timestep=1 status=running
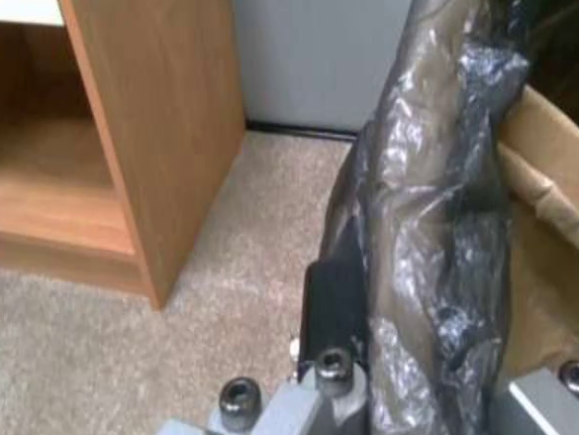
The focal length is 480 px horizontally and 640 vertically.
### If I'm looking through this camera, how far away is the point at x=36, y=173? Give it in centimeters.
60.5

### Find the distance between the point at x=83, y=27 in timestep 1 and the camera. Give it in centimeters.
39.0

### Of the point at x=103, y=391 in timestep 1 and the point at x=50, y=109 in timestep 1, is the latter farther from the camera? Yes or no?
Yes

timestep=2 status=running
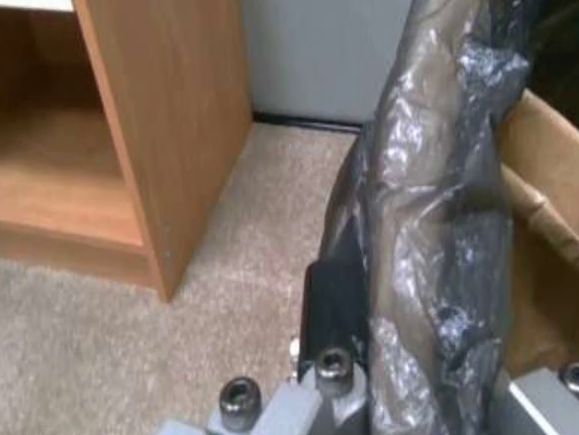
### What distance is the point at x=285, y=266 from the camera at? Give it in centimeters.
54.7

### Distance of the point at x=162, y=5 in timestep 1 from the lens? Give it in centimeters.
49.6

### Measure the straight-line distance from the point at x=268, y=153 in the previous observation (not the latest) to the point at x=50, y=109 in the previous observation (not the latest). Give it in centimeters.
29.5

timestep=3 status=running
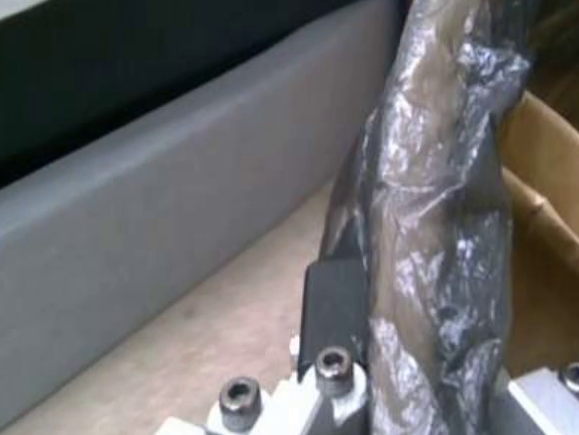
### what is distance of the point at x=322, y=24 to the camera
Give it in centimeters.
63.1

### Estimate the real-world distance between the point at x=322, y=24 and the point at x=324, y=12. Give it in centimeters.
2.2

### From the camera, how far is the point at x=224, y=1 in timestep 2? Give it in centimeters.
59.6

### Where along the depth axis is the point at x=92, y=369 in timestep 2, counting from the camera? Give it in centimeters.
49.7

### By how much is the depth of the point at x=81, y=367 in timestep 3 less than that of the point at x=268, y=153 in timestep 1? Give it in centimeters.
16.0

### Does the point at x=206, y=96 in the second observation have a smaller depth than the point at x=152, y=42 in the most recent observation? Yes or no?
No

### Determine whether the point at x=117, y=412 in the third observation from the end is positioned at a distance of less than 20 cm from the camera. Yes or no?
No

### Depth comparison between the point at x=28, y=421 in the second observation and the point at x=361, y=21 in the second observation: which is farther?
point at x=361, y=21 in the second observation

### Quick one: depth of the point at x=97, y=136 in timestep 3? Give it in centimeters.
48.8

